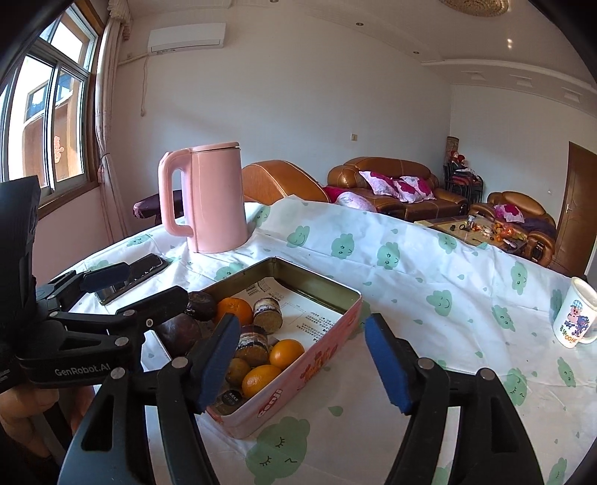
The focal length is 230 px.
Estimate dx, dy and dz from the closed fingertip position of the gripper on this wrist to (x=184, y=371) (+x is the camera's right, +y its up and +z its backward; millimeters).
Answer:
(-42, -4, 64)

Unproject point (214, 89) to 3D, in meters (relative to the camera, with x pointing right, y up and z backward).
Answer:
(-0.893, 1.719, -1.759)

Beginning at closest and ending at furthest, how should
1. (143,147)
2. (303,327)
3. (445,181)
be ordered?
(303,327) → (143,147) → (445,181)

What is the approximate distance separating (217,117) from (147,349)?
2.402 metres

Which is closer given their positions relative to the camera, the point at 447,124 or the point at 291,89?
the point at 291,89

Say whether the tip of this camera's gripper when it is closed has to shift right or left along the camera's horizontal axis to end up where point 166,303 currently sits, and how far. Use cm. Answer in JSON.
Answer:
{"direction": "left", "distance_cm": 8.3}

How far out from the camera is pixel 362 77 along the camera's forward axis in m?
2.330

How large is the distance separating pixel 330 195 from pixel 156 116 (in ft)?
6.237

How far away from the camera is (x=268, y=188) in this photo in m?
1.403

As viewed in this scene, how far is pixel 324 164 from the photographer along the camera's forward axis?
106.14 inches

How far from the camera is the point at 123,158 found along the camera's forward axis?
1615mm

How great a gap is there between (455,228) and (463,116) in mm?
3501

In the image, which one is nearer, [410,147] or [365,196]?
[365,196]

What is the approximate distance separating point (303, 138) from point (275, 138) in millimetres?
352

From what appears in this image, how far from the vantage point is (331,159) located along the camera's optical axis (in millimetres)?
2704

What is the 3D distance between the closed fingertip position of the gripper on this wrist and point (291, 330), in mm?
144

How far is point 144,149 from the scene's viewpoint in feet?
5.588

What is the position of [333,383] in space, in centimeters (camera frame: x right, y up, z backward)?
(3.2, -12.3, -19.8)

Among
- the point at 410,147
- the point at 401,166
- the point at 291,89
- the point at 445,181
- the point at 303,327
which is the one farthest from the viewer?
the point at 445,181

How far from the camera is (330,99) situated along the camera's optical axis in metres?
2.334

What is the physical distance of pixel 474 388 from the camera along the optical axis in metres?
0.056

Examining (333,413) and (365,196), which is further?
(365,196)

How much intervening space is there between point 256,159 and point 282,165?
1.032 metres

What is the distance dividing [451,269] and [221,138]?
2371 millimetres

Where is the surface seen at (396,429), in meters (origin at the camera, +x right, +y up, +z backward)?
(0.084, -0.152, -0.145)

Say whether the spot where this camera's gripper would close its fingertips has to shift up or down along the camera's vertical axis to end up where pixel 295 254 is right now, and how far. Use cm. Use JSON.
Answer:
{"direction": "up", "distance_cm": 4.1}

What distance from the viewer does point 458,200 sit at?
2.843 m
